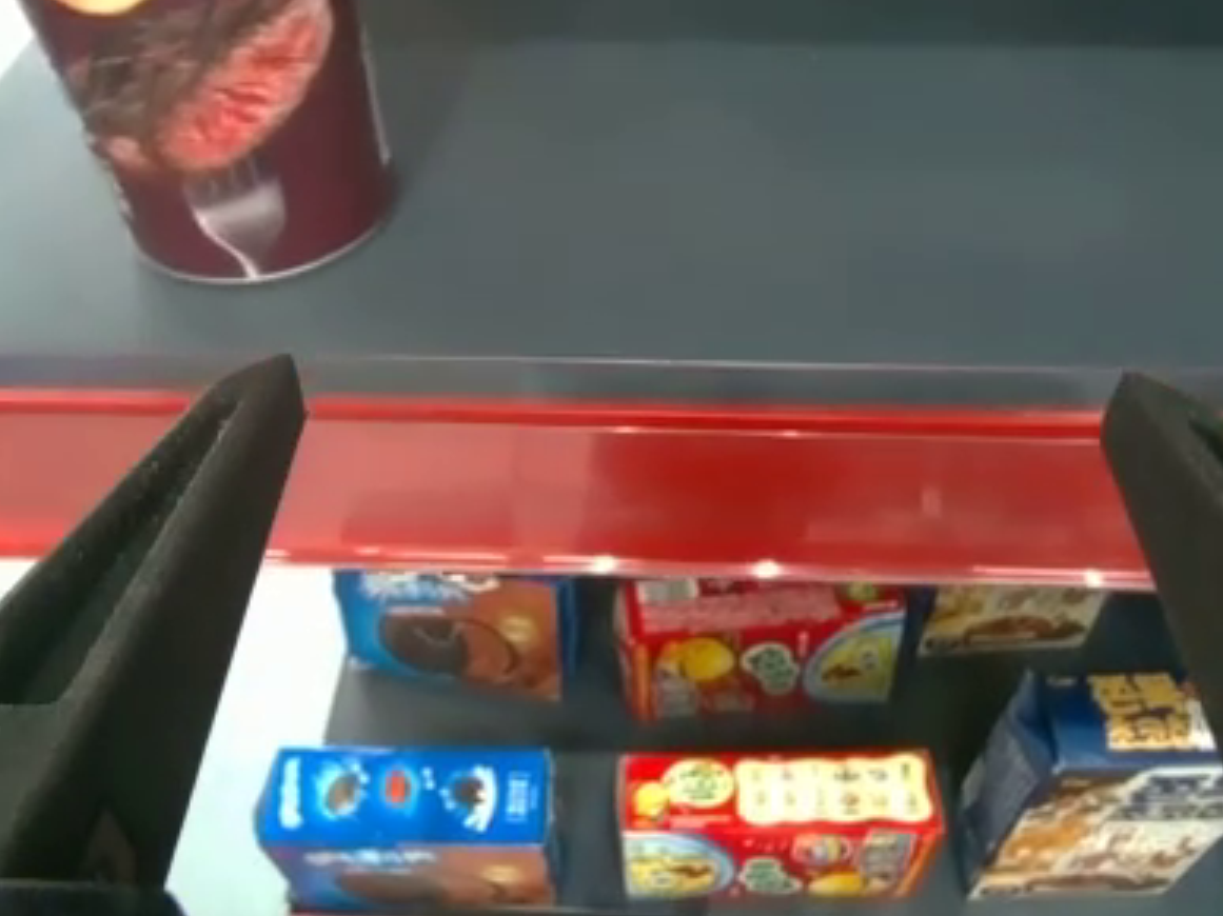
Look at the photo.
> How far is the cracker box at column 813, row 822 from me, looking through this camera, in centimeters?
47.2 centimeters
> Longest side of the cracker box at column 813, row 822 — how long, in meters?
0.147 meters
